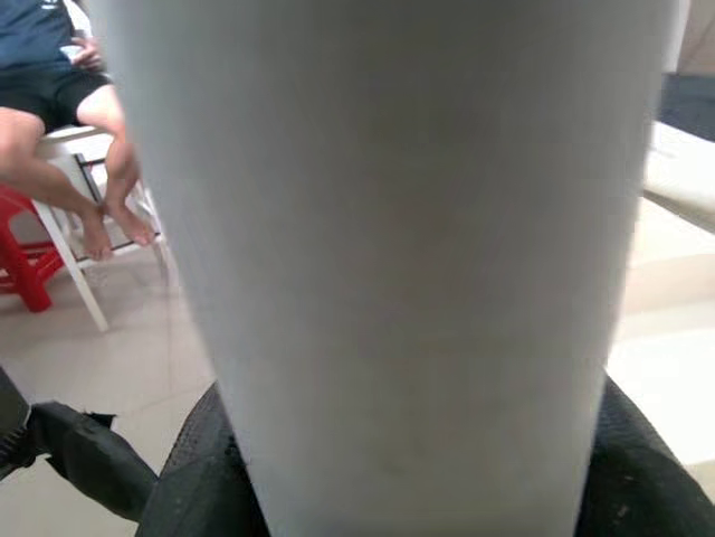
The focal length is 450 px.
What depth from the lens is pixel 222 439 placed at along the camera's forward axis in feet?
0.210

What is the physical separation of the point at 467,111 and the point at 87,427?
197mm

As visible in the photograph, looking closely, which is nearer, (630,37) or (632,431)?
(630,37)

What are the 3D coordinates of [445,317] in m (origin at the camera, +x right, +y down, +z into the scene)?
(0.009, 0.006, 0.049)

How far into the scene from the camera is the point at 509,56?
0.039 meters

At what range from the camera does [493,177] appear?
4.3cm

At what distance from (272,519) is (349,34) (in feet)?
0.203

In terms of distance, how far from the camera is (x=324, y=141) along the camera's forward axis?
4.2cm

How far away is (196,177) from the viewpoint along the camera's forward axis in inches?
1.88

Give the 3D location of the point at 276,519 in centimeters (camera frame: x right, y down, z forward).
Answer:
(-1.1, 3.6, 6.3)

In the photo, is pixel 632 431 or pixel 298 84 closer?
pixel 298 84

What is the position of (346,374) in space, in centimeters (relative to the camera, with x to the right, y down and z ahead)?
(-0.1, 1.3, 5.4)

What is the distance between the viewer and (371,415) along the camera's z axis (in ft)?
0.183

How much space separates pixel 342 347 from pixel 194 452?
0.094 ft

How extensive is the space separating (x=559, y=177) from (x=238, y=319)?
0.039 m

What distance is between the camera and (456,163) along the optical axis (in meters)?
0.042

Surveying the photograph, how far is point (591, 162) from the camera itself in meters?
0.043

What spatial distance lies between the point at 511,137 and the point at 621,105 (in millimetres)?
11

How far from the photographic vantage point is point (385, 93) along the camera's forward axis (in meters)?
0.040
